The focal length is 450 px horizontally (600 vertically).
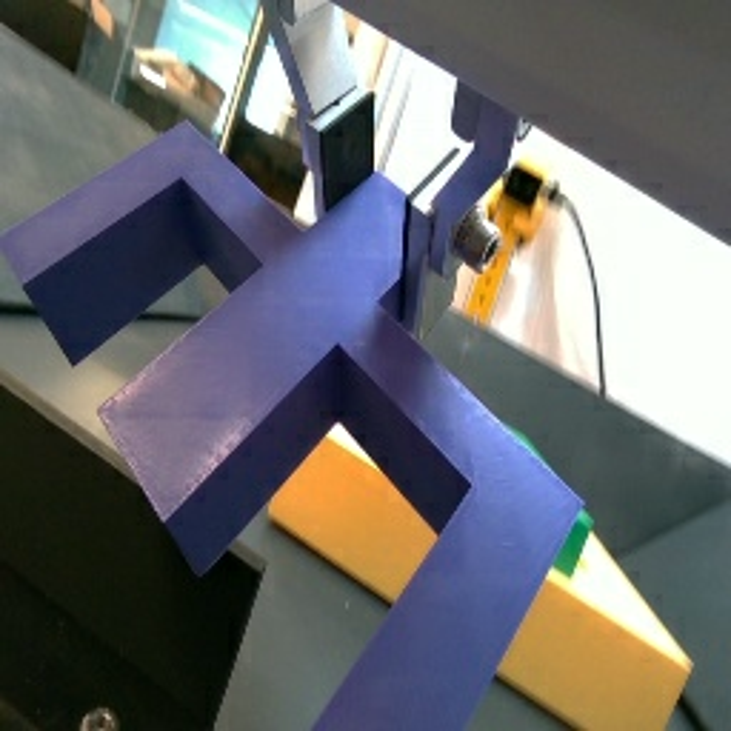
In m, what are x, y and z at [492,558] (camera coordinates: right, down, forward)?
(0.038, 0.041, 0.126)

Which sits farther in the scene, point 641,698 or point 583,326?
point 583,326

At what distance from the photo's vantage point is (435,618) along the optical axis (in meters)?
0.118

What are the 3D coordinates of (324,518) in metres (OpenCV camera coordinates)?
(-0.019, 0.067, 0.258)

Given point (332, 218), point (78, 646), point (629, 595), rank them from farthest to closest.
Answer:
point (629, 595) → point (332, 218) → point (78, 646)

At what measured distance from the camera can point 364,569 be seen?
0.255m

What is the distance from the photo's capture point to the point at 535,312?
0.600 m

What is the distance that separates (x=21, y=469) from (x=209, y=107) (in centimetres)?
306.6

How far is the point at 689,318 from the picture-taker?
0.563m

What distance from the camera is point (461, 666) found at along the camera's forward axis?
4.47 inches

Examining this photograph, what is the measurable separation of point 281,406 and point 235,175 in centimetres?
9.5

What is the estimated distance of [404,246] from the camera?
0.168 metres

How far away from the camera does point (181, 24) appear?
2.862 metres

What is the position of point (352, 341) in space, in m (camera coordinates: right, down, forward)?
(-0.002, -0.006, 0.160)

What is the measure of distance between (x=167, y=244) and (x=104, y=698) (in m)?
0.140

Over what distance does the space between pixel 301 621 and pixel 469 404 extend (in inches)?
4.73

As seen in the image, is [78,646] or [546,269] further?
[546,269]

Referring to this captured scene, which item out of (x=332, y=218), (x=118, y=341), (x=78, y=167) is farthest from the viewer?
(x=78, y=167)

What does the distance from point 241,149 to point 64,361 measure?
256.7cm

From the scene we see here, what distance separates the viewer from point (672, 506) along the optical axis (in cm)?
50.3

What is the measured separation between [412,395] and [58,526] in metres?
0.121

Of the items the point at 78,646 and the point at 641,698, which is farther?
the point at 641,698

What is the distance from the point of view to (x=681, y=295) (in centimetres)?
56.5
